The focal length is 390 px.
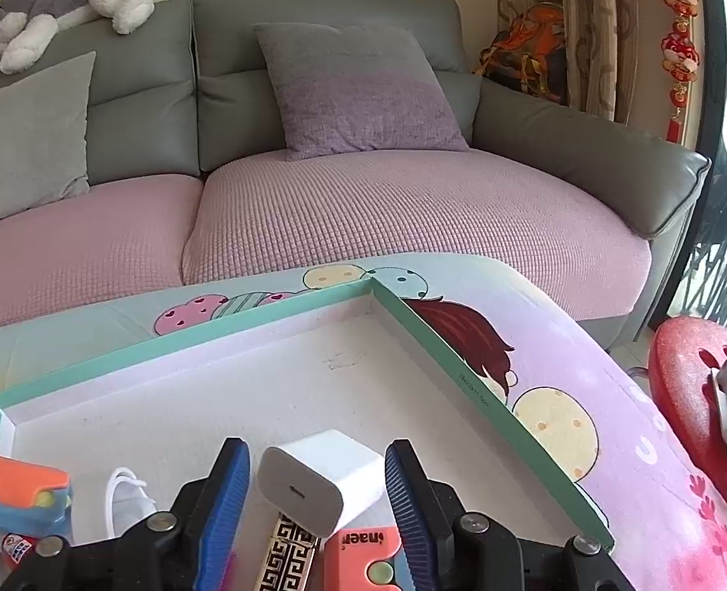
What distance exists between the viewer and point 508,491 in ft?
0.567

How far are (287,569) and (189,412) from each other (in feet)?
0.388

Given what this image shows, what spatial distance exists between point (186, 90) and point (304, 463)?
3.108ft

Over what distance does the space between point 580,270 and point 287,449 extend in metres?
0.546

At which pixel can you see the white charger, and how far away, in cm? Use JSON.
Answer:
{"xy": [321, 484], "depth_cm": 13.3}

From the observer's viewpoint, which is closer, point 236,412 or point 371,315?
point 236,412

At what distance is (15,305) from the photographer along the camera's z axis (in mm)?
319

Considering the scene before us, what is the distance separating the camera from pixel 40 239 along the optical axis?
0.443 metres

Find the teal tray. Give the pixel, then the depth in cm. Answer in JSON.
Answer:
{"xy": [465, 367], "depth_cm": 21.0}

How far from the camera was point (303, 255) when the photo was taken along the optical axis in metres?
0.420

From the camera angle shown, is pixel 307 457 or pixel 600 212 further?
pixel 600 212

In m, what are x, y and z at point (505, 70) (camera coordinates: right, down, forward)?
(0.475, -0.738, 1.060)

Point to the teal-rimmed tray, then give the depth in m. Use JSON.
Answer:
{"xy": [192, 335], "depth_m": 0.231}

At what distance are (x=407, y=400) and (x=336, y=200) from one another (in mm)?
339

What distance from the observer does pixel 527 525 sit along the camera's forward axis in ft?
0.512

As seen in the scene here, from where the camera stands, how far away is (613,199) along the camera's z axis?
64.0 centimetres

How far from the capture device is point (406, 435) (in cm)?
20.3

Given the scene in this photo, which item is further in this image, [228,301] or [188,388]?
[228,301]

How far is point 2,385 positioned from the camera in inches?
8.09

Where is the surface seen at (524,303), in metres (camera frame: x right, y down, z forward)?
(0.139, 0.004, 0.317)
